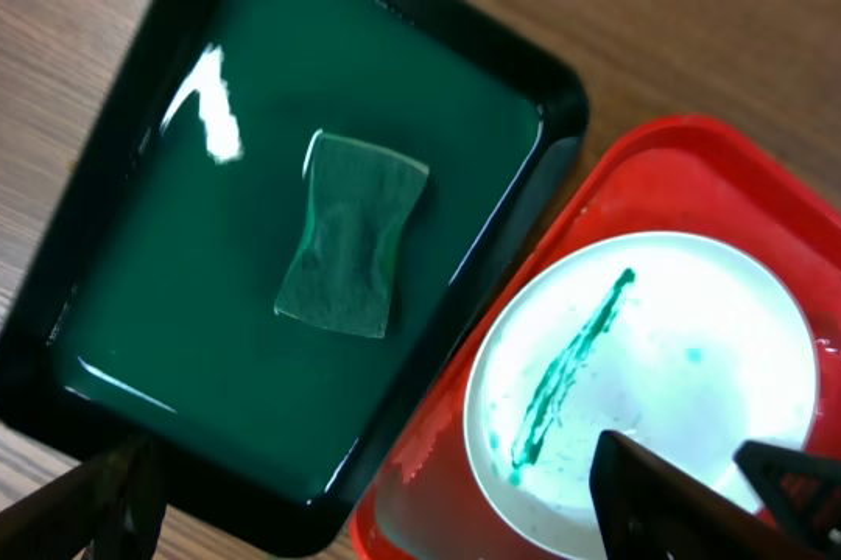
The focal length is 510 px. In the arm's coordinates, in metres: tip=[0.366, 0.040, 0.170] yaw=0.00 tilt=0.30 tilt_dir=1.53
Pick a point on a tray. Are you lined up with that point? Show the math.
Tray: pixel (147, 344)
Where the gripper would land: (372, 304)
Gap right in the picture ~ -0.120 m
Gap up in the picture ~ -0.027 m
Picture right, in the arm's axes = (cos(yaw), sin(yaw)) = (cos(0.00), sin(0.00)) = (1.000, 0.000)
Picture up, in the arm's axes = (-sin(yaw), cos(yaw)) = (0.000, 1.000)
Move = gap right * picture right + gap up * picture up = -0.120 * (1.000, 0.000) + (-0.027) * (0.000, 1.000) = (-0.120, -0.027) m
New position = tip + move = (0.366, 0.040) + (-0.120, -0.027) = (0.246, 0.013) m
Length of the move = sqrt((-0.120)**2 + (-0.027)**2) = 0.123 m
Lined up (within 0.02 m)? 0.123 >= 0.02, so no
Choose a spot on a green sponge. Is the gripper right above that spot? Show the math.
Green sponge: pixel (365, 179)
Where the gripper would land: (372, 304)
Gap right in the picture ~ -0.004 m
Gap up in the picture ~ 0.059 m
Picture right, in the arm's axes = (cos(yaw), sin(yaw)) = (cos(0.00), sin(0.00)) = (1.000, 0.000)
Picture up, in the arm's axes = (-sin(yaw), cos(yaw)) = (0.000, 1.000)
Move = gap right * picture right + gap up * picture up = -0.004 * (1.000, 0.000) + 0.059 * (0.000, 1.000) = (-0.004, 0.059) m
New position = tip + move = (0.366, 0.040) + (-0.004, 0.059) = (0.362, 0.099) m
Length of the move = sqrt((-0.004)**2 + 0.059**2) = 0.059 m
Lined up (within 0.02 m)? 0.059 >= 0.02, so no
